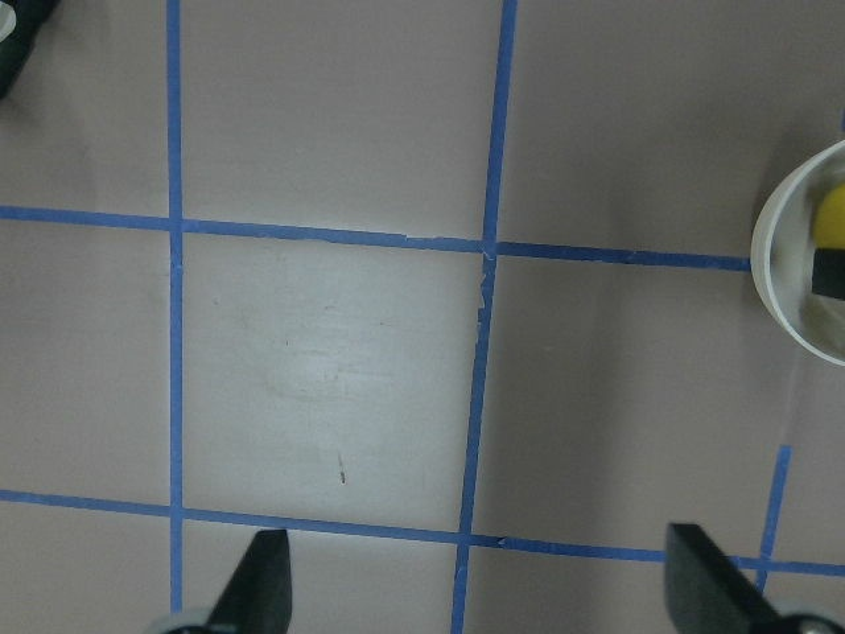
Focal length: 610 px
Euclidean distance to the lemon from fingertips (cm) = 39.6
